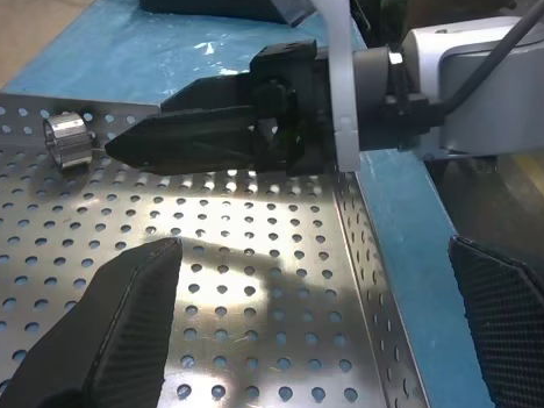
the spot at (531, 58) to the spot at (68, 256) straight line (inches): 9
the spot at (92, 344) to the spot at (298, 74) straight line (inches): 7
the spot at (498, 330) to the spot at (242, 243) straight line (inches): 7
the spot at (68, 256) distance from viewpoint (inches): 9
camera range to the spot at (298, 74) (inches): 8
